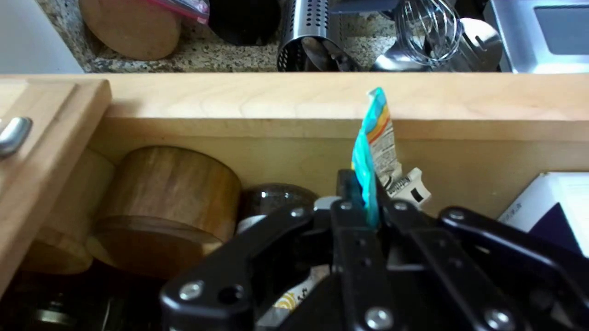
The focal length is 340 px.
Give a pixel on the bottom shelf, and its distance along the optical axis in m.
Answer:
[460,179], 0.247 m

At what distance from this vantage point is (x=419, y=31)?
0.495 metres

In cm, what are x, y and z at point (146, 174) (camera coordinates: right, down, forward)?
(-9.9, 0.6, 22.2)

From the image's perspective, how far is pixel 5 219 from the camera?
146 millimetres

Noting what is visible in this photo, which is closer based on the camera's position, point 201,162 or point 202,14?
point 201,162

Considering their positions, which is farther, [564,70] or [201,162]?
[564,70]

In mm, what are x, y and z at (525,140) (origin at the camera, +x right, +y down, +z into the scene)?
(139, -15, 205)

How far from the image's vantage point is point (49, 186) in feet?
0.531

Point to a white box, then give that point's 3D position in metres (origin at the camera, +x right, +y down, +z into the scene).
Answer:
(561, 198), at (0.174, 0.021, 0.222)

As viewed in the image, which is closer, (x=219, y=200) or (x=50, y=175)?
(x=50, y=175)

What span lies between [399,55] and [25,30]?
62.1 cm

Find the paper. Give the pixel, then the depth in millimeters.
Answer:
(366, 161), 148 millimeters

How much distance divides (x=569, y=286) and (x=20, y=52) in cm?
74.9

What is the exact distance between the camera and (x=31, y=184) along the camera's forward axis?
156 mm

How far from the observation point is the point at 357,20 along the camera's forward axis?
2.283 ft

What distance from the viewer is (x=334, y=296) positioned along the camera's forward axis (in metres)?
0.085

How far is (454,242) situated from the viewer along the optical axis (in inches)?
3.91

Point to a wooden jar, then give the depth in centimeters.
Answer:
[170, 193], 21.6 centimeters

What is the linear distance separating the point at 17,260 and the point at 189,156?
0.110 m

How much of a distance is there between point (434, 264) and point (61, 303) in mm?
327

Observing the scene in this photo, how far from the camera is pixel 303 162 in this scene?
242 millimetres
